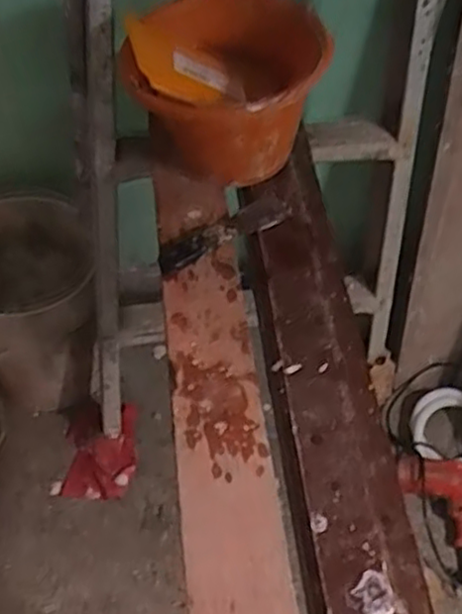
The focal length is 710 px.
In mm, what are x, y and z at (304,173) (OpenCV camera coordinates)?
(103, -185, 989)

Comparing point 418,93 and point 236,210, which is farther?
point 418,93

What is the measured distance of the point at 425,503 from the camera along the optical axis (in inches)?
55.17

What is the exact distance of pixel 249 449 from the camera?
28.39 inches

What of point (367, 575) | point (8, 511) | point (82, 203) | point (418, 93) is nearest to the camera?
point (367, 575)

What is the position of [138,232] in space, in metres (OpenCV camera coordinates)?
(-0.213, -0.172, 1.642)

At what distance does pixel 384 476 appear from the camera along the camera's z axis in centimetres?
70.6

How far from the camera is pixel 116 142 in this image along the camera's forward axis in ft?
3.462

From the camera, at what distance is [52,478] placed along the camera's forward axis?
1431 mm

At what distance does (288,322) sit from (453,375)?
86.8cm

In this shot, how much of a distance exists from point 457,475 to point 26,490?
2.793 ft

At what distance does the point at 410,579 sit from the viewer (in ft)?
2.130

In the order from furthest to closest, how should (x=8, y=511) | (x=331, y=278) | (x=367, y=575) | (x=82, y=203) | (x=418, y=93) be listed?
(x=8, y=511) > (x=82, y=203) > (x=418, y=93) > (x=331, y=278) > (x=367, y=575)

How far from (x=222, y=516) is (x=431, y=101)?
31.48 inches

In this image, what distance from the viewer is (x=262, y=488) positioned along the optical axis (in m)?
0.699

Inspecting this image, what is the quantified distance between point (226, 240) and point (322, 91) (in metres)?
0.661

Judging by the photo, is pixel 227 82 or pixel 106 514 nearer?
pixel 227 82

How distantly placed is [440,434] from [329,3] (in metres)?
0.901

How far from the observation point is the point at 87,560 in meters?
1.345

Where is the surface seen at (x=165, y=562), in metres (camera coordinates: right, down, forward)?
(-0.125, 0.485, 1.339)

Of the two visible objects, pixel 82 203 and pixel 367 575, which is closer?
pixel 367 575

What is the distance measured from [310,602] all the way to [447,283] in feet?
3.106

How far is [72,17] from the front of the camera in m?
0.966
